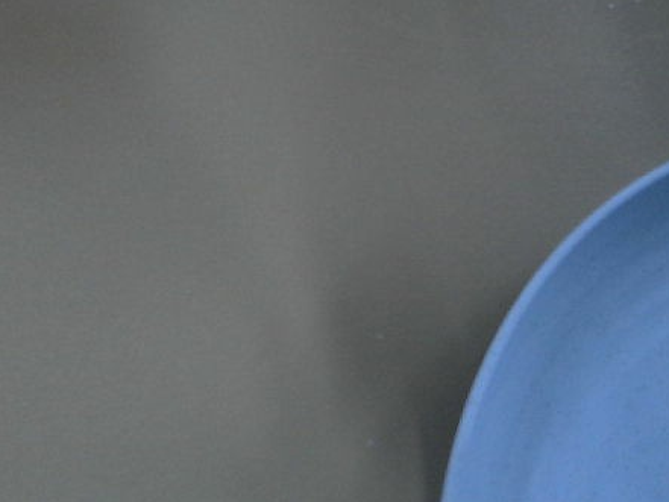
Could you work out the distance between the spot at pixel (190, 296) and the spot at pixel (128, 449) (inches)? Just the number.
1.7

Could you work out the distance between the spot at pixel (249, 228) and the spot at pixel (282, 276) (inches)? Just the number.
0.6

Could you work out the distance between the spot at pixel (79, 348) and the spot at pixel (266, 70) (inches)? Just the number.
3.6

How far does the spot at pixel (190, 296) lie from the point of view of this shot (inches)? Just the number.
7.7

